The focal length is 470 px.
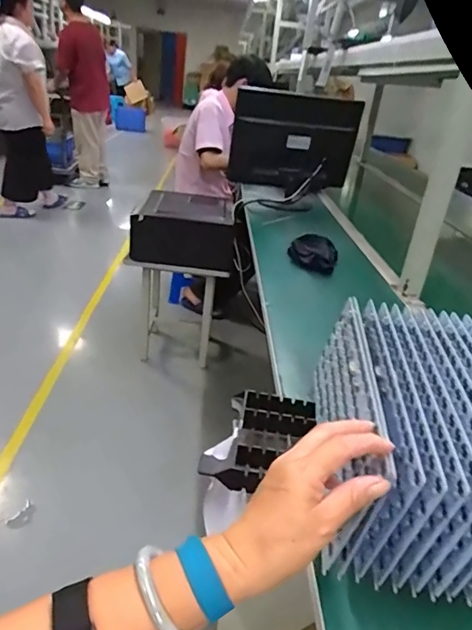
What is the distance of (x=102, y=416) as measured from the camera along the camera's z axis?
1790 mm

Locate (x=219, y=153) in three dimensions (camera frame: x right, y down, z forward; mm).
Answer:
(-79, -776, 2266)

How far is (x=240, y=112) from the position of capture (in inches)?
59.12

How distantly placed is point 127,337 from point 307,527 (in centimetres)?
180.0

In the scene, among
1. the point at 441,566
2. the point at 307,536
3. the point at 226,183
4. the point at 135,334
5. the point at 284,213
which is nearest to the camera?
the point at 307,536

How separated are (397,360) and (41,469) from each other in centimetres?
153.3

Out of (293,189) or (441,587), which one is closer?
(441,587)

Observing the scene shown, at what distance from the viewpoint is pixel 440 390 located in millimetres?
453

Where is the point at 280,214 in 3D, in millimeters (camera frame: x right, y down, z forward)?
(161, -360, 1696)

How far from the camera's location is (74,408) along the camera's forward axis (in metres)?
1.785

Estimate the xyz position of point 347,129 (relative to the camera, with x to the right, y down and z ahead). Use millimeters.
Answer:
(385, -639, 1629)

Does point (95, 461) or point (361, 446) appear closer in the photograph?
point (361, 446)

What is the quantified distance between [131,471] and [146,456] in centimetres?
7.6

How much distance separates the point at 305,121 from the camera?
5.164 feet

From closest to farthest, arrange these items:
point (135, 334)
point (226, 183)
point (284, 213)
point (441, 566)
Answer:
point (441, 566) → point (284, 213) → point (135, 334) → point (226, 183)

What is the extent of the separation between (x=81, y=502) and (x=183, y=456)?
39.7cm

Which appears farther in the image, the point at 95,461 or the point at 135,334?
the point at 135,334

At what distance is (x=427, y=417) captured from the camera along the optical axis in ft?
1.371

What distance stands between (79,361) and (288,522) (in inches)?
69.19

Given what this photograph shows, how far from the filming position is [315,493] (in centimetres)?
32.3

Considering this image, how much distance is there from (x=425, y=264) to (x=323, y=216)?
2.164 feet

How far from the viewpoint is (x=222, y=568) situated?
1.027ft

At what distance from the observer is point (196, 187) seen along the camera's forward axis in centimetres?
249.3
